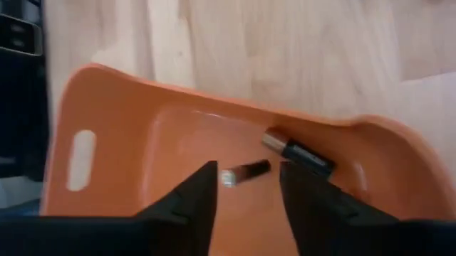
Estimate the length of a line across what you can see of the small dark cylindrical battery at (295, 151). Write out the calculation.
Actual span ≈ 4.8 cm
Opposite edges: (264, 135), (332, 171)
Apparent span = √((332 − 264)² + (171 − 135)²) = 77 px
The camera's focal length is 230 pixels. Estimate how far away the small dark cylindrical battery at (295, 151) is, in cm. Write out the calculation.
Depth = focal length × actual span ÷ apparent span = 230 × 4.8 ÷ 77 = 14.3 cm
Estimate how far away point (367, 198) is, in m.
0.140
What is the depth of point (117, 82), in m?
0.161
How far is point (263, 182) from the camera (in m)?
0.170
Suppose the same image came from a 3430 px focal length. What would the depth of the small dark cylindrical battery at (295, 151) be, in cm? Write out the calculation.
Depth = focal length × actual span ÷ apparent span = 3430 × 4.8 ÷ 77 = 213.8 cm
